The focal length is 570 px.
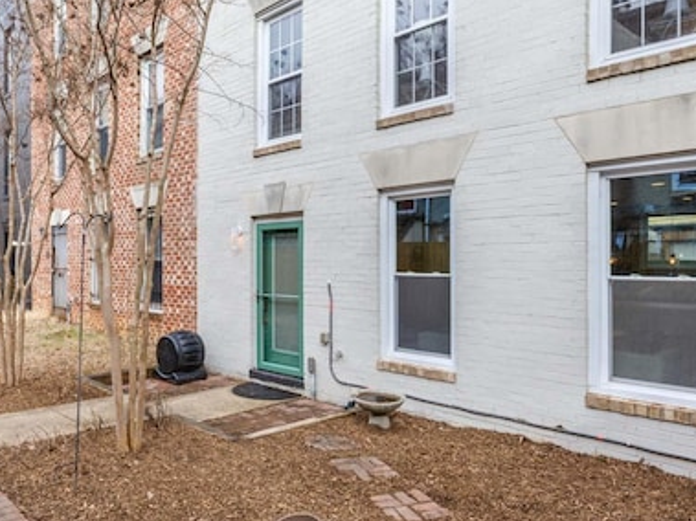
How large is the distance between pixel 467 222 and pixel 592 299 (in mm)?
1350

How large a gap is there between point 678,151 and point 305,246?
13.2ft

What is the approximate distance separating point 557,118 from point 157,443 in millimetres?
4662

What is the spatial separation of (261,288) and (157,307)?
311 cm

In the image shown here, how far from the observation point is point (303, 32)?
7369 mm

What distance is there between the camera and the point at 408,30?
21.2ft

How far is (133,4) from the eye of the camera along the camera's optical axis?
4.98 m

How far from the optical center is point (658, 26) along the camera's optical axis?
197 inches

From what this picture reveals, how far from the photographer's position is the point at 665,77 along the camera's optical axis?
485 centimetres

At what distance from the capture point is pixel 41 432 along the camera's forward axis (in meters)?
5.28

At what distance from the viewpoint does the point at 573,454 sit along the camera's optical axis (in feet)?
17.2

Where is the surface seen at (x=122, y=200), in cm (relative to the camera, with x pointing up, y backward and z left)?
(117, -1058, 443)

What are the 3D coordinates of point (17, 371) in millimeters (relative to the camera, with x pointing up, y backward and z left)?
(-1538, -7241, 4567)

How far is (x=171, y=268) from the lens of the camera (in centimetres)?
946

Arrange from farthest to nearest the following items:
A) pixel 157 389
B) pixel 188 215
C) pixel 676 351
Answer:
1. pixel 188 215
2. pixel 157 389
3. pixel 676 351

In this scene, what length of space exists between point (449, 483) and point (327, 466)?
0.97m

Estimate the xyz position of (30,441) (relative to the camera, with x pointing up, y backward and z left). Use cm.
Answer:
(-173, -500, 303)

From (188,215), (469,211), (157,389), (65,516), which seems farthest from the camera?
(188,215)

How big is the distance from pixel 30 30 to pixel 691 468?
260 inches

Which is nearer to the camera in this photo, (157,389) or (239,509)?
(239,509)

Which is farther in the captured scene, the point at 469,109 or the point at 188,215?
the point at 188,215

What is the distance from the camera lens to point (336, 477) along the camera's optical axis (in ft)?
14.8
